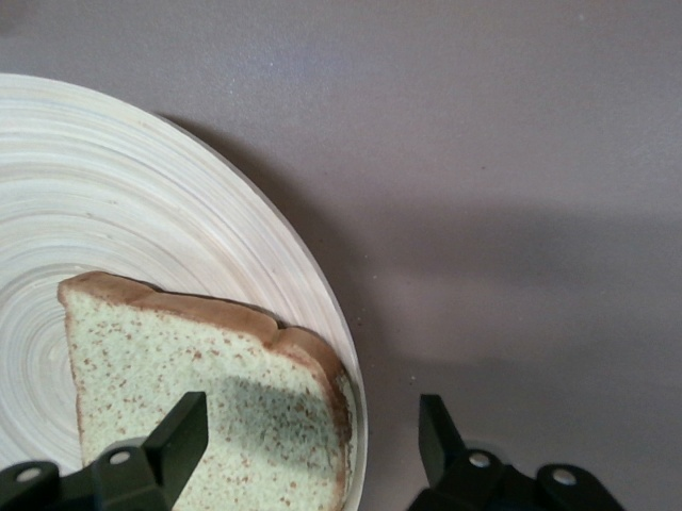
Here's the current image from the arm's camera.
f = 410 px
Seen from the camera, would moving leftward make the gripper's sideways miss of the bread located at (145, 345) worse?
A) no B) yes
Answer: A
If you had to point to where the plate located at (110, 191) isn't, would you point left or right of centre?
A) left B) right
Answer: B
